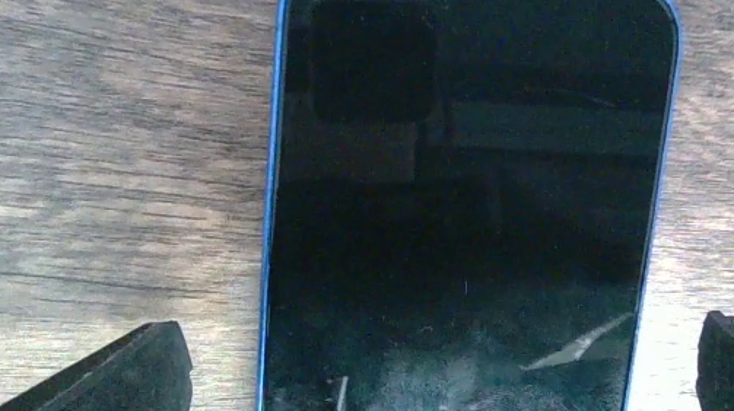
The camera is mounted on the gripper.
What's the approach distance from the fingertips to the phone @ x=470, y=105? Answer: 2.3 cm.
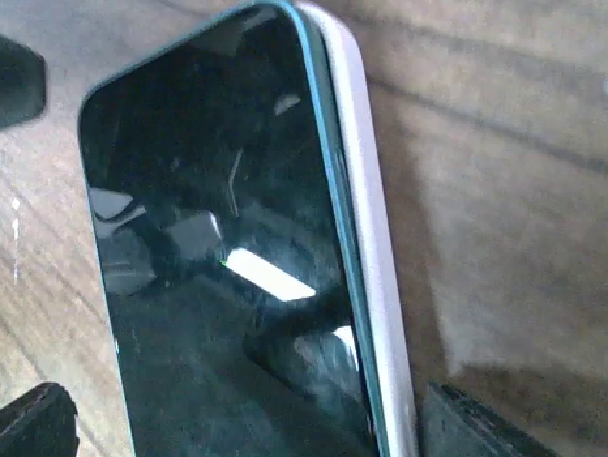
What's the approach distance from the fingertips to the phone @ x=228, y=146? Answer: 2.9 cm.
